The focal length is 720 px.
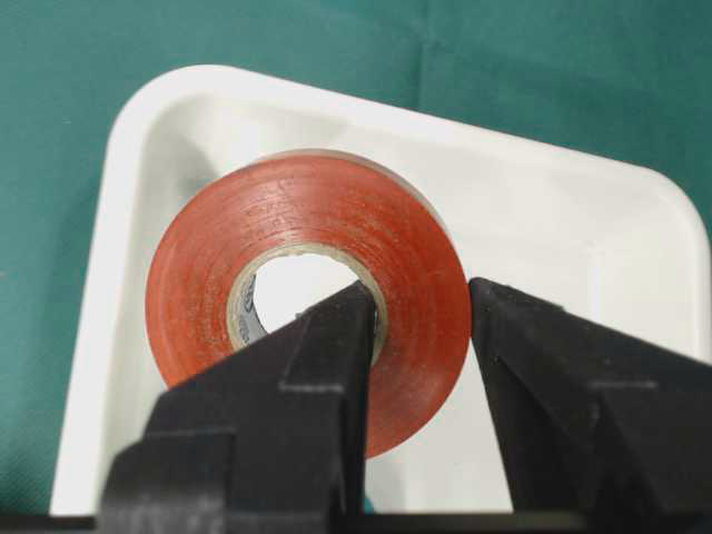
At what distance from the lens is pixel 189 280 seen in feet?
0.49

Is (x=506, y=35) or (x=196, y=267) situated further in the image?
(x=506, y=35)

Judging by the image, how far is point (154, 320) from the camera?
0.15m

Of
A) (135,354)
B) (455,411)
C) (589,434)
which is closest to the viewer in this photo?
(589,434)

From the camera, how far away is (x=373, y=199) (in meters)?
0.15

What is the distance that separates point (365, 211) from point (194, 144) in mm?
108

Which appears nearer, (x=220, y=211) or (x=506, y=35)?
(x=220, y=211)

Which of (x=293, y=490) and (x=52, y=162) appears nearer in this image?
(x=293, y=490)

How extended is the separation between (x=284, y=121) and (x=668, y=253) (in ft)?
0.53

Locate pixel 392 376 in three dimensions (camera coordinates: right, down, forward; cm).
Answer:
(0.9, 2.1, 15.4)

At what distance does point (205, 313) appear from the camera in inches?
5.95

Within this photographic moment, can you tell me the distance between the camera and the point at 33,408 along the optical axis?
22.2 cm

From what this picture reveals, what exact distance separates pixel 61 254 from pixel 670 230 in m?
0.23

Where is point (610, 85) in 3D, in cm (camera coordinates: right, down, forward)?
(12.0, -9.0, 33.6)

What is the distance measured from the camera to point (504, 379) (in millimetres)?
137

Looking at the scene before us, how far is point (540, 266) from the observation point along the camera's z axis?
0.30 metres

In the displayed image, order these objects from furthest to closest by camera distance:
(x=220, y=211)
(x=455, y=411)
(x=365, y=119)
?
(x=455, y=411)
(x=365, y=119)
(x=220, y=211)

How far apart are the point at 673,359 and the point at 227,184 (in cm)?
9.0

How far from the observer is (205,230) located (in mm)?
148

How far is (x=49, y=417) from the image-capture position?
0.732ft

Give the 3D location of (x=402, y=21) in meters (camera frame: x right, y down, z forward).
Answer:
(0.021, -0.105, 0.298)

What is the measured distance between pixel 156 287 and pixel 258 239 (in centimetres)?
2.4

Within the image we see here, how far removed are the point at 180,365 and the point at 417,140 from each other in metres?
0.12
